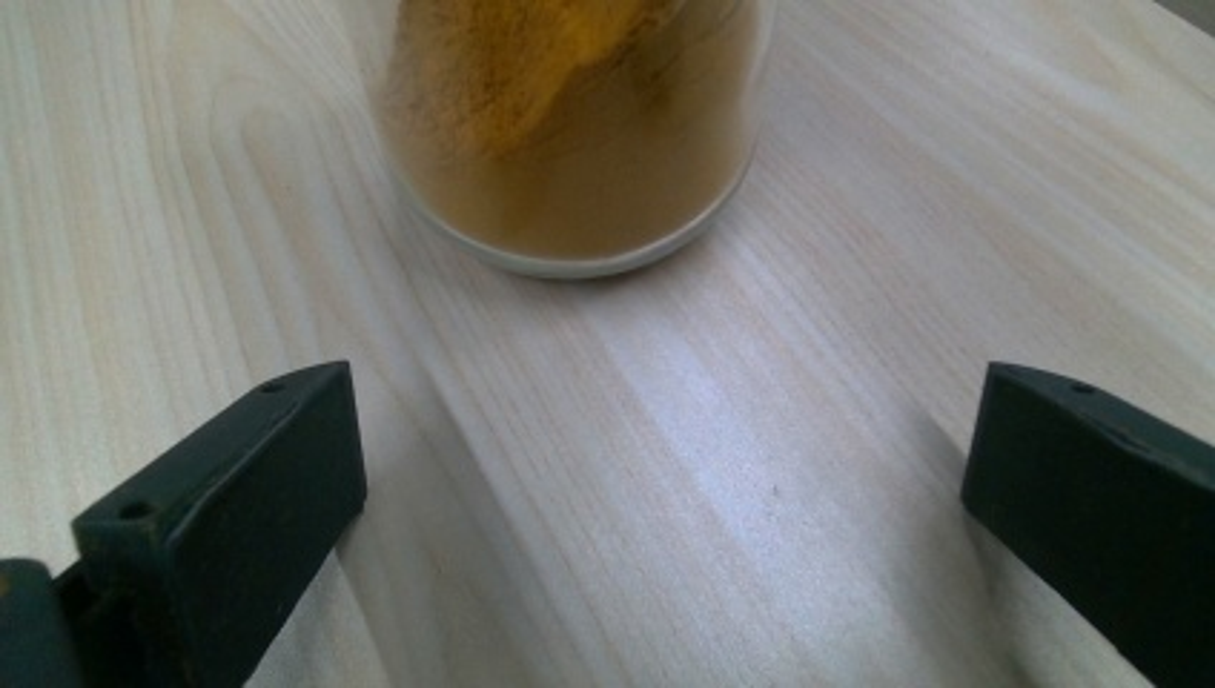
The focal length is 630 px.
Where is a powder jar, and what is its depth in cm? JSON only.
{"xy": [574, 130], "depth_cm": 11.3}
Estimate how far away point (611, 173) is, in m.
0.123
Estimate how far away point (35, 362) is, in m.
0.140
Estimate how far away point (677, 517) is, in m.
0.128
